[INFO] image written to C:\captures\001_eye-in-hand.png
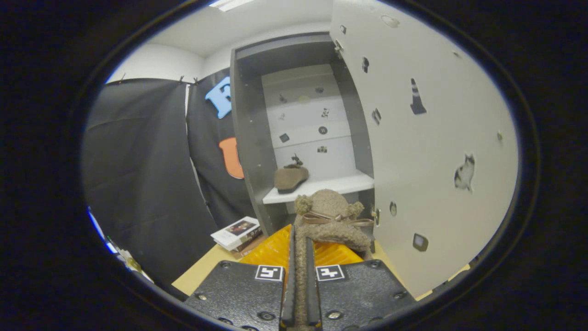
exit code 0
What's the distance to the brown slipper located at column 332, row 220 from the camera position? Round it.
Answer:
13 centimeters
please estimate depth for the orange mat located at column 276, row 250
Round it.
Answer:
10 centimeters
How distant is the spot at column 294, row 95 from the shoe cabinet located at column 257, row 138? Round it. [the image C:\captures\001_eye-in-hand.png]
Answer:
32 centimeters
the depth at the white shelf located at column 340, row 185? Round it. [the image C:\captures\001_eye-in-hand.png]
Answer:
45 centimeters
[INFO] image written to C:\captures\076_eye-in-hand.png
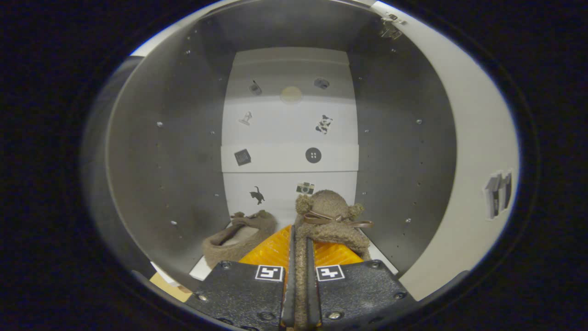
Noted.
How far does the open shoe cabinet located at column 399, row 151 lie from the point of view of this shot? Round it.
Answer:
20 centimeters
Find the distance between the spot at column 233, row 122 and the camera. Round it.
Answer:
33 centimeters
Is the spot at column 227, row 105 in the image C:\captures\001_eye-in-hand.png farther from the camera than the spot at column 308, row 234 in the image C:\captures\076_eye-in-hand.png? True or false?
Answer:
true
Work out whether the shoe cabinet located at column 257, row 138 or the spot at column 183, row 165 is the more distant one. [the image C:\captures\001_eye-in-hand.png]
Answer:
the spot at column 183, row 165
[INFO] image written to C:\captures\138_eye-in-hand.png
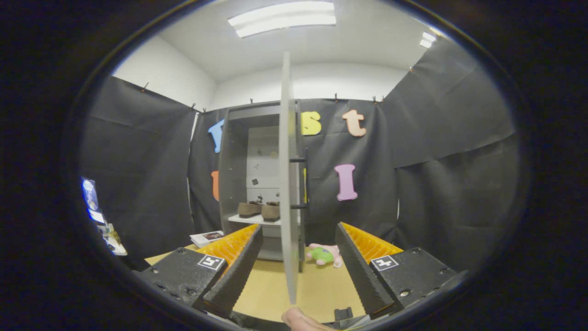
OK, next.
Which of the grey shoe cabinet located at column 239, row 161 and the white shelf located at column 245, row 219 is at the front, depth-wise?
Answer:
the white shelf
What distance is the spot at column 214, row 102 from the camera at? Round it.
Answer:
192 centimeters
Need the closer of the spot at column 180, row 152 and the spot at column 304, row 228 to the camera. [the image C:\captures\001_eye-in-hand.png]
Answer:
the spot at column 304, row 228
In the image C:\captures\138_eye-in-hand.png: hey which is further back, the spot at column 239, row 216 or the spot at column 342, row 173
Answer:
the spot at column 342, row 173
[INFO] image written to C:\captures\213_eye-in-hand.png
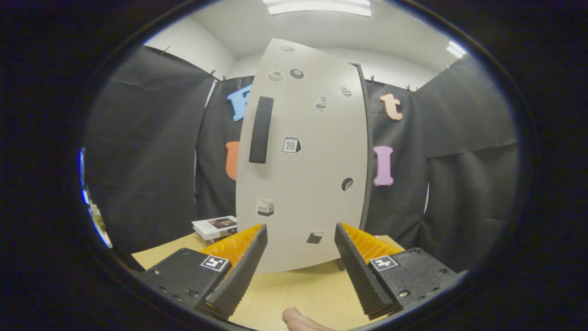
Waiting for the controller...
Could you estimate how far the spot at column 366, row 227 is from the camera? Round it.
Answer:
95 centimeters
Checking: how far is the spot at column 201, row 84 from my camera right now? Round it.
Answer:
86 centimeters
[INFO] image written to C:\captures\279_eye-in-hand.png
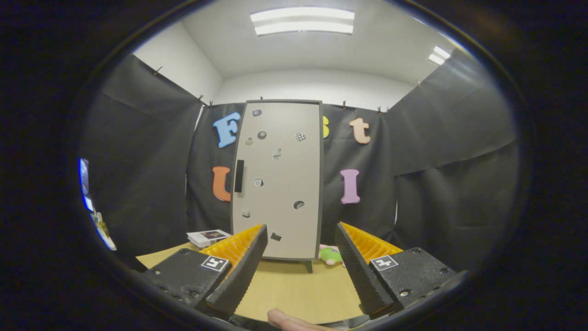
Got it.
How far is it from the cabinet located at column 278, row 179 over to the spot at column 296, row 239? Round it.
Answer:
29 centimeters
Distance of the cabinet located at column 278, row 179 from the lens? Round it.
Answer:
60 centimeters
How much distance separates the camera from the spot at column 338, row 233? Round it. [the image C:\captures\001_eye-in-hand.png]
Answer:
11 centimeters
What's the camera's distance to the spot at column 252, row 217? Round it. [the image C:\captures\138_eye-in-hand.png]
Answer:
69 centimeters
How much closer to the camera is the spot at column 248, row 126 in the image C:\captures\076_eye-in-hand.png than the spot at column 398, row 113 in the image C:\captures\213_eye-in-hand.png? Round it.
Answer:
61 centimeters
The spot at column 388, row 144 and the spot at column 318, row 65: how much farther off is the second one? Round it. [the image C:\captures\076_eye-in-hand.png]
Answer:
10 centimeters
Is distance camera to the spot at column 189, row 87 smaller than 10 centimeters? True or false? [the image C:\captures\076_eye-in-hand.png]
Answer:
false
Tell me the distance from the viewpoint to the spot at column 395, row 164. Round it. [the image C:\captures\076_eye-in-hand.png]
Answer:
21 centimeters
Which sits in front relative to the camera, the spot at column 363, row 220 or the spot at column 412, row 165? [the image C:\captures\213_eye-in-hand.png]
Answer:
the spot at column 363, row 220
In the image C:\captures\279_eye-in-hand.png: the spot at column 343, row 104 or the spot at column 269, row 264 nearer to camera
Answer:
the spot at column 269, row 264
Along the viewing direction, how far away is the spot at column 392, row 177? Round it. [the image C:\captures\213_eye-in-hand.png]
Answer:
93 centimeters
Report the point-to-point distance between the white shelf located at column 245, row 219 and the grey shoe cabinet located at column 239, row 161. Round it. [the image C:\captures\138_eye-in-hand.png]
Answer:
39 centimeters
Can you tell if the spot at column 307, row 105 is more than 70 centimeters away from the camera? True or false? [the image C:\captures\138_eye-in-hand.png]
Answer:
true
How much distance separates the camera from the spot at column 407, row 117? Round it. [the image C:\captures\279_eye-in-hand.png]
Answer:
96 centimeters
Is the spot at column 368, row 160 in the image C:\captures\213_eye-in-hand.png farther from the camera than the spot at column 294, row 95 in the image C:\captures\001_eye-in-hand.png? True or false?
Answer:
false
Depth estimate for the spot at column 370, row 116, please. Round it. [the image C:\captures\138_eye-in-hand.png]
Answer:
121 centimeters
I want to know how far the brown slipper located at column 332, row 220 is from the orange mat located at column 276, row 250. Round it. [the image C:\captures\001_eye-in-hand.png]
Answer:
6 centimeters
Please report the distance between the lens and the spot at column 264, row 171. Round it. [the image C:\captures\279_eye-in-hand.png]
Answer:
61 centimeters
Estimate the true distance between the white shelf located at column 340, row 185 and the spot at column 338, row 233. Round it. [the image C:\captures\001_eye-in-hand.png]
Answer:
35 centimeters
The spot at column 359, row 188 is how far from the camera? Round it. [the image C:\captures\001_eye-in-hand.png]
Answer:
39 centimeters
